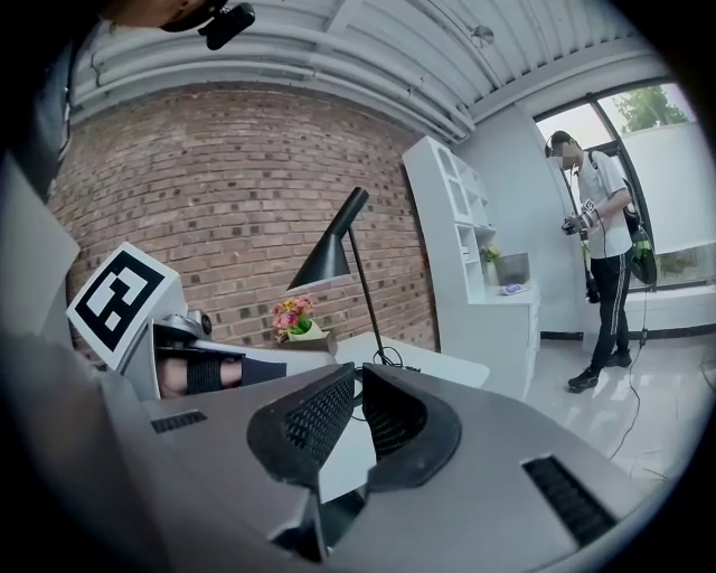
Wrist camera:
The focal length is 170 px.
- What's the z-distance of the spot at x=471, y=339 from the camera (cm)? Just the number.
= 91.5
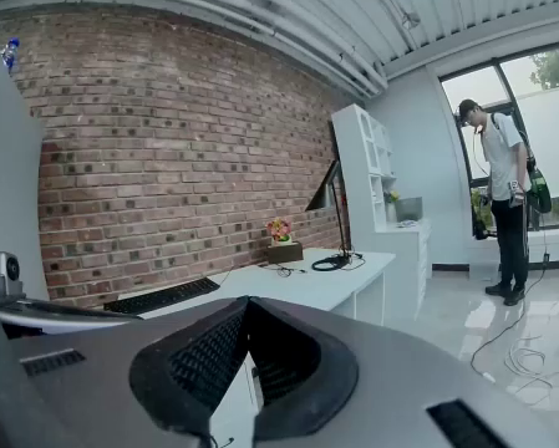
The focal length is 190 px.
- What's the z-distance of the spot at x=202, y=147 from the camera (cm)? Just the number.
= 89.7
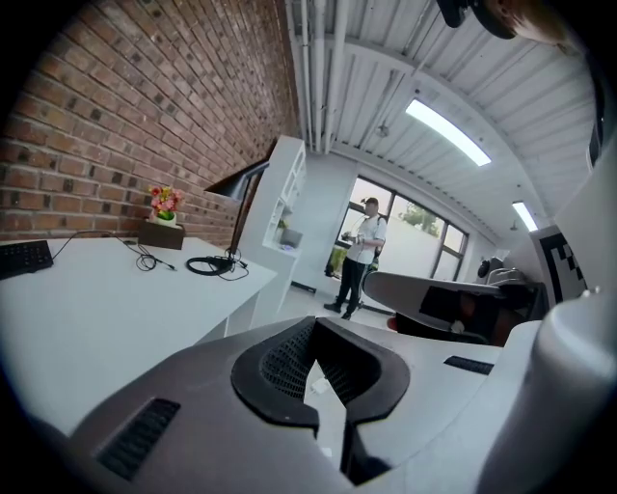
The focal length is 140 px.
- What's the z-distance of the spot at x=281, y=148 from the camera (cm)? Just the number.
= 129.4
